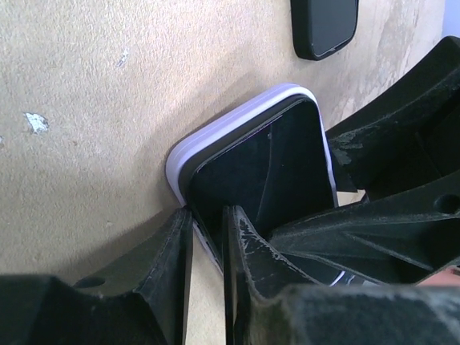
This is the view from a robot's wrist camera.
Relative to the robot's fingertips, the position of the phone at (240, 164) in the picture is higher.
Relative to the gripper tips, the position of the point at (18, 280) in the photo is lower.
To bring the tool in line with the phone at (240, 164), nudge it right.
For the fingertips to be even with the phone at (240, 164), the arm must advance 1.4 cm.
